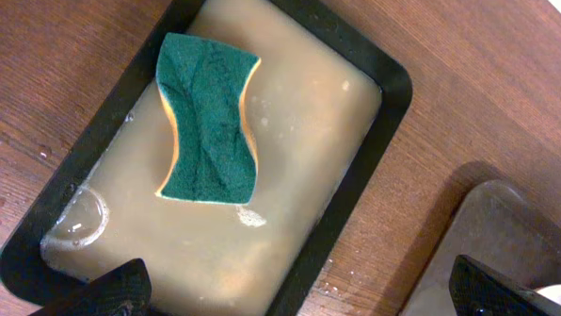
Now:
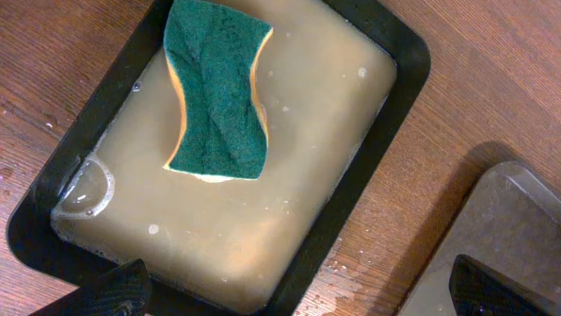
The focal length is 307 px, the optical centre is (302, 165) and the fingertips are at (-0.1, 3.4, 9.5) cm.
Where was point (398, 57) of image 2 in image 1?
[382, 83]
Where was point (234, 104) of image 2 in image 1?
[223, 132]
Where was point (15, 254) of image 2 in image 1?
[5, 284]
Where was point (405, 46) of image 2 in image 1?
[387, 73]
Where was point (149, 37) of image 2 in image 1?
[142, 70]
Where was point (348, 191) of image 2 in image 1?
[338, 212]
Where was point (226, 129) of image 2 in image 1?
[216, 156]
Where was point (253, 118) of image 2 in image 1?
[242, 145]
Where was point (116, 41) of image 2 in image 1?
[111, 74]
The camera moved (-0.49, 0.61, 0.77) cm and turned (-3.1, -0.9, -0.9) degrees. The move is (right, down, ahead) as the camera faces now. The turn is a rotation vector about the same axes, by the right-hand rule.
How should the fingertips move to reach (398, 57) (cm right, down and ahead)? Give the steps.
In image 1: (382, 83)
Lens distortion: small
With the camera's turn undone = (382, 83) rotated by (3.1, 0.9, 0.9) degrees = (390, 66)
Disparity in y = 66 − 57 = 9 px, too small to triangulate
Estimated depth ≈ 26.3 cm
Right of the camera ≈ 8.3 cm
Down from the camera ≈ -9.4 cm
Offset = (right, down, depth) − fingertips = (8.3, -9.4, 26.3) − (-0.1, 3.4, 9.5) = (8.4, -12.8, 16.8) cm
Between the fingers? no
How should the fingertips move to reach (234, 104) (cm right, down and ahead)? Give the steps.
In image 1: (223, 132)
Lens distortion: small, but there's too little parallax to triangulate reliably
Estimated depth ≈ 20.8 cm
Right of the camera = (x − centre x) × depth / focal length = (234 − 302) × 20.8 / 307 = -4.6 cm
Down from the camera = (y − centre y) × depth / focal length = (104 − 165) × 20.8 / 307 = -4.1 cm
Offset = (right, down, depth) − fingertips = (-4.6, -4.1, 20.8) − (-0.1, 3.4, 9.5) = (-4.5, -7.5, 11.3) cm
Between the fingers? no
